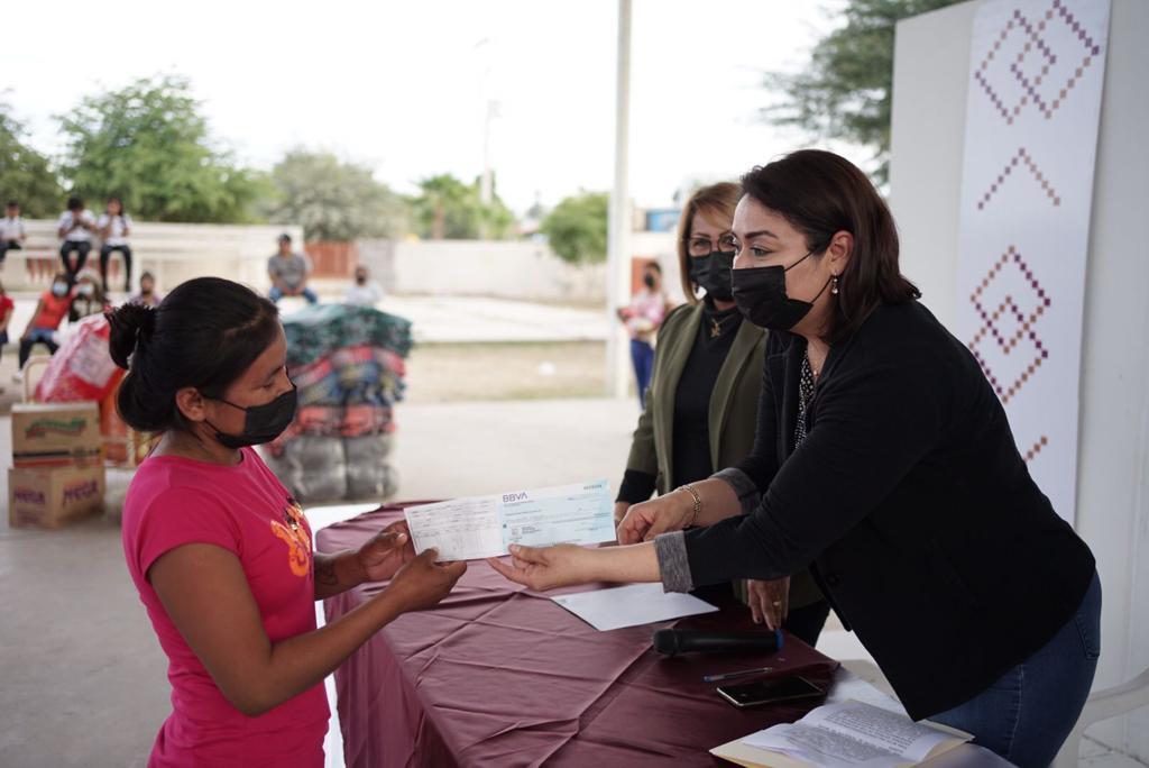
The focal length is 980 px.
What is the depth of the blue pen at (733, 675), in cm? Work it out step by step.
Edge pixels: (702, 680), (773, 670)
Actual size across the line of sight ≈ 12.6 cm
Apparent size = sqrt((773 - 702)^2 + (680 - 670)^2) = 72 px
Distance = focal length * actual size / apparent size = 980 * 12.6 / 72 = 171.5 cm
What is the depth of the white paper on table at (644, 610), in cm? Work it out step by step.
Edge pixels: (551, 597), (718, 610)
Actual size across the line of sight ≈ 36.2 cm
Apparent size = sqrt((718 - 551)^2 + (610 - 597)^2) = 168 px
Distance = focal length * actual size / apparent size = 980 * 36.2 / 168 = 211.2 cm
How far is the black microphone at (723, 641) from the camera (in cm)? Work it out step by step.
Edge pixels: (653, 642), (781, 642)
Actual size across the line of sight ≈ 24.2 cm
Apparent size = 781 - 653 = 128 px
Distance = focal length * actual size / apparent size = 980 * 24.2 / 128 = 185.3 cm
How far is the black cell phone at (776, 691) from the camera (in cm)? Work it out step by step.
Edge pixels: (722, 697), (817, 685)
Actual size across the line of sight ≈ 16.2 cm
Apparent size = sqrt((817 - 722)^2 + (697 - 685)^2) = 96 px
Distance = focal length * actual size / apparent size = 980 * 16.2 / 96 = 165.4 cm
